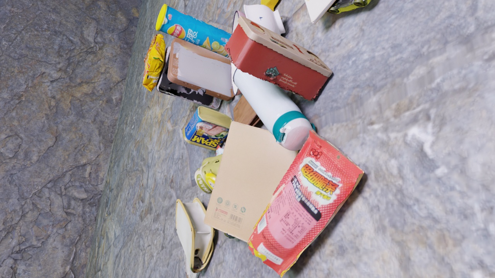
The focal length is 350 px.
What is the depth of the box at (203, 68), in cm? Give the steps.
Edges: (161, 72), (233, 94)
Actual size across the line of sight: about 19.6 cm
Size in pixels = sqrt((233 - 161)^2 + (94 - 72)^2) = 75 px
Distance = focal length * actual size / size in pixels = 350 * 19.6 / 75 = 91.5 cm
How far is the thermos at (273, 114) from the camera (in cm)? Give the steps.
Edges: (237, 69), (299, 149)
Actual size across the line of sight: about 18.6 cm
Size in pixels = sqrt((299 - 237)^2 + (149 - 69)^2) = 101 px
Distance = focal length * actual size / size in pixels = 350 * 18.6 / 101 = 64.5 cm
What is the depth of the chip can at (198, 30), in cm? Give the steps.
Edges: (158, 15), (227, 42)
Actual size across the line of sight: about 20.2 cm
Size in pixels = sqrt((227 - 158)^2 + (42 - 15)^2) = 74 px
Distance = focal length * actual size / size in pixels = 350 * 20.2 / 74 = 95.5 cm
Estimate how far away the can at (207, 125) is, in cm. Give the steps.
Edges: (188, 122), (226, 137)
Actual size across the line of sight: about 10.1 cm
Size in pixels = sqrt((226 - 188)^2 + (137 - 122)^2) = 41 px
Distance = focal length * actual size / size in pixels = 350 * 10.1 / 41 = 86.2 cm
